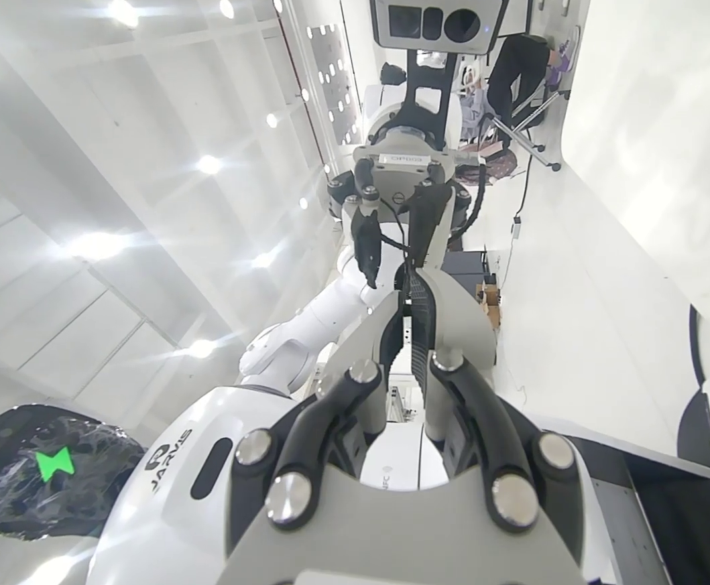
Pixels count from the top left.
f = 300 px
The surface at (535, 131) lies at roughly 2.50 m from the camera.
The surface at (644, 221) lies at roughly 0.27 m from the camera.
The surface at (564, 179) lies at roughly 2.00 m from the camera.
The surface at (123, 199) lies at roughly 4.33 m from the camera.
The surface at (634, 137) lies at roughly 0.29 m from the camera.
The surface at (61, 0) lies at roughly 3.68 m from the camera.
